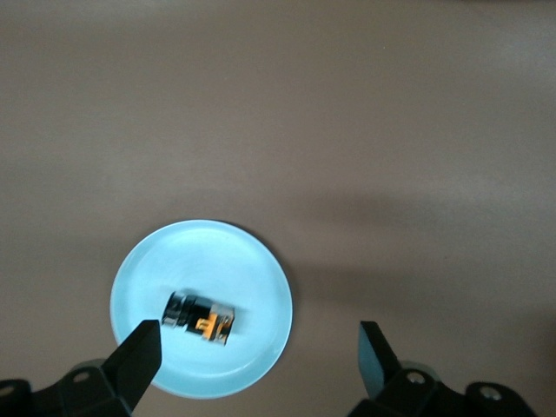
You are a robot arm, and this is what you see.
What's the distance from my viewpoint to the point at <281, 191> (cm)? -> 35.0
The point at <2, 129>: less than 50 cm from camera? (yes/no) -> Yes.
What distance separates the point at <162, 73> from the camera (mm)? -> 345
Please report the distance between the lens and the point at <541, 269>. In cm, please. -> 34.8
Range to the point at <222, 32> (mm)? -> 341
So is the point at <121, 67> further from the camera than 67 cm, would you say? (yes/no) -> No.
